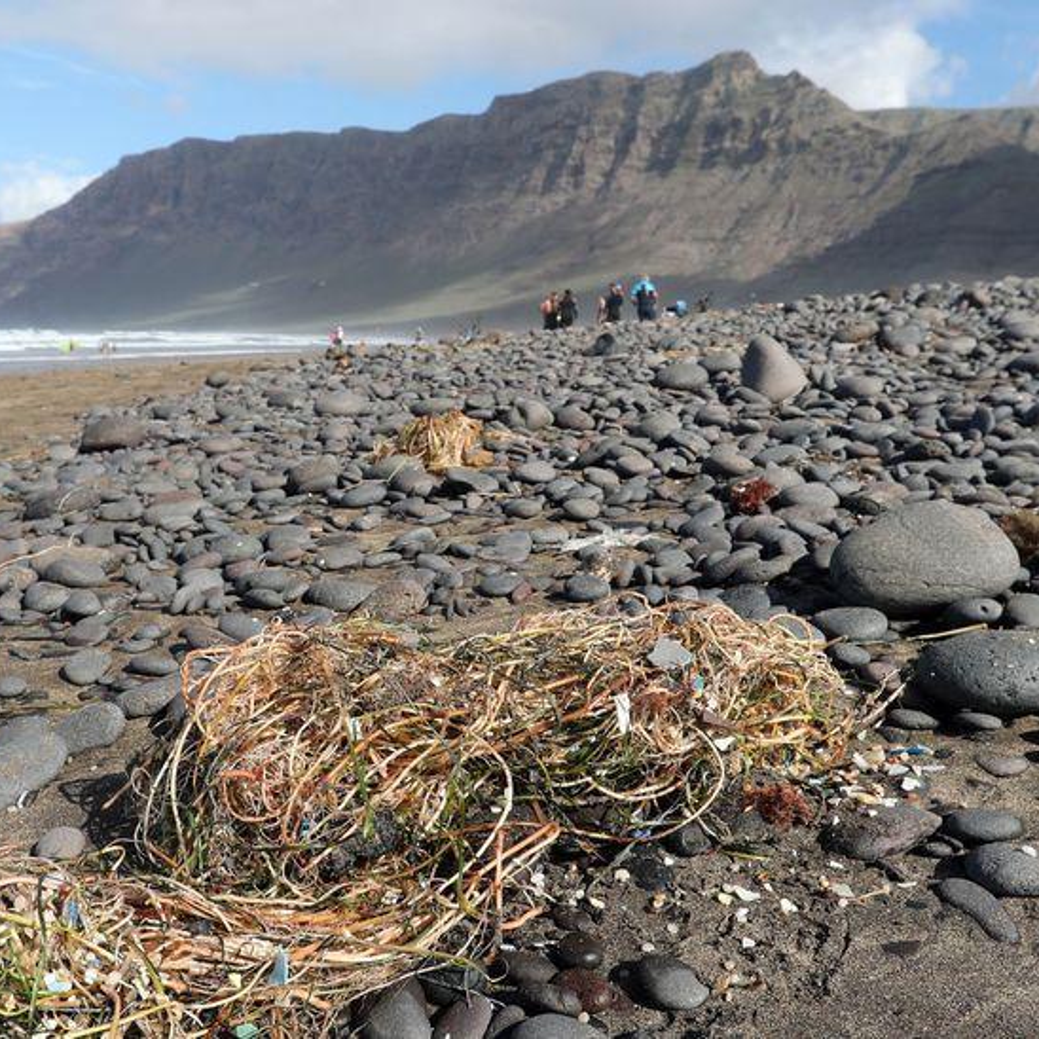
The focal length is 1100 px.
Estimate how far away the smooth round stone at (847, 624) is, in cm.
407.4
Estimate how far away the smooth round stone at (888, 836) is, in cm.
283.6
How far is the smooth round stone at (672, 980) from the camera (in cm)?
236.3
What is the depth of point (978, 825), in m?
2.804
